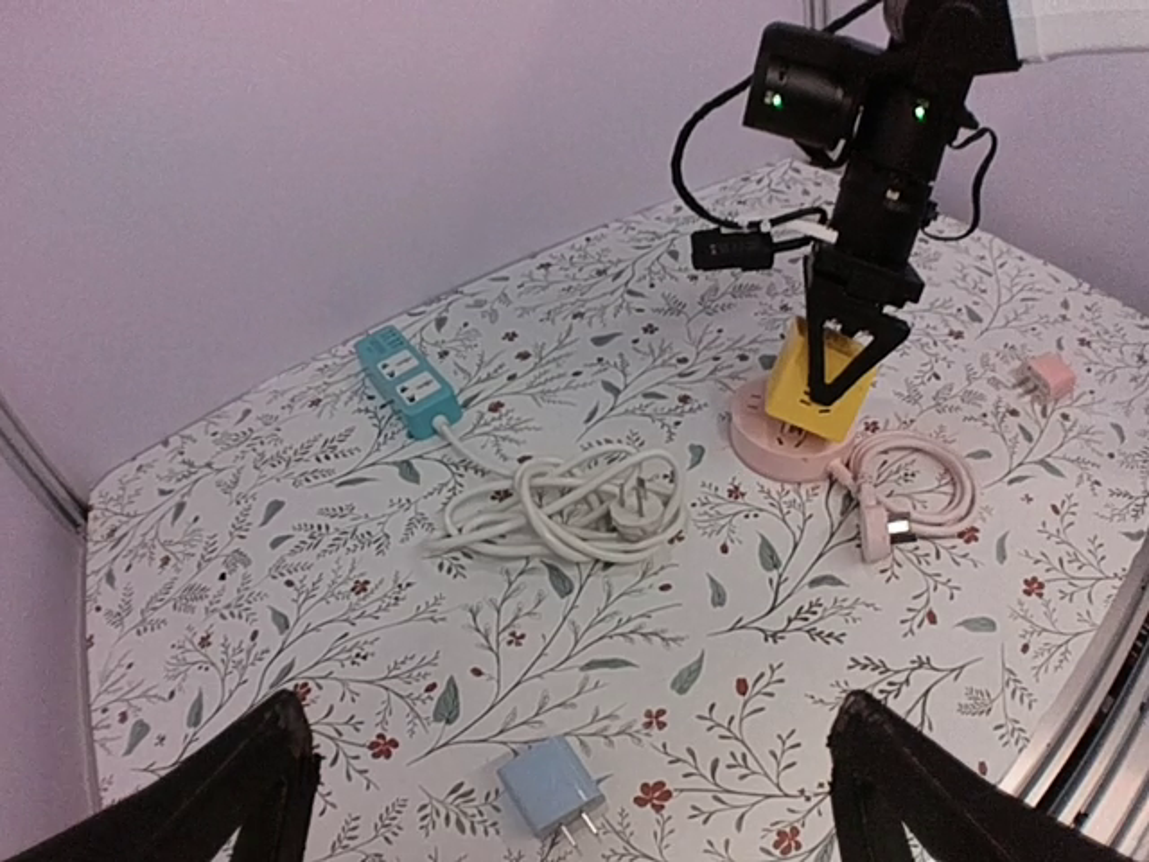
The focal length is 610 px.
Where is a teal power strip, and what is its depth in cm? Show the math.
Pixel: (401, 372)
Opposite edges: (384, 398), (429, 365)
Apparent size = sqrt((429 - 384)**2 + (398 - 365)**2) = 56 px
Real size ~ 5.2 cm
Depth = focal length * real size / apparent size = 610 * 5.2 / 56 = 56.6 cm
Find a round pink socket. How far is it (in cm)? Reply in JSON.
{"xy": [783, 453], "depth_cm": 41.6}
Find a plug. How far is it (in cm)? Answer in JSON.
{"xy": [548, 782], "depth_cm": 27.8}
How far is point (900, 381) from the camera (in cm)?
48.7
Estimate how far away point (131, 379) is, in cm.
53.9
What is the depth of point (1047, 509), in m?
0.362
